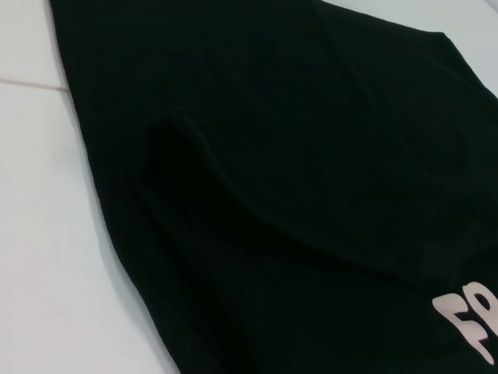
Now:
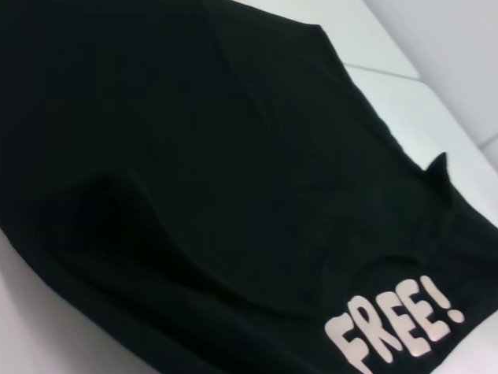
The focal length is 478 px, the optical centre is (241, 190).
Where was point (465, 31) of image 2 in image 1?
out of view
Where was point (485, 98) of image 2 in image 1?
out of view
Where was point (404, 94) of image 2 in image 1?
out of view
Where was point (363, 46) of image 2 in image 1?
out of view
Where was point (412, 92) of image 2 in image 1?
out of view
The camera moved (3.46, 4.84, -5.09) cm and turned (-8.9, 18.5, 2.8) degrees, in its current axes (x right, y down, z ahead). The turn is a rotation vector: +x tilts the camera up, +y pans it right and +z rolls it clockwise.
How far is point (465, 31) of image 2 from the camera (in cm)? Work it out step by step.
Match in image 1: out of view, so can't triangulate
Depth by eye ≈ 87.6 cm
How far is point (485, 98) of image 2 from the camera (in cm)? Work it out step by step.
Match in image 1: out of view, so can't triangulate
Depth by eye ≈ 86.8 cm
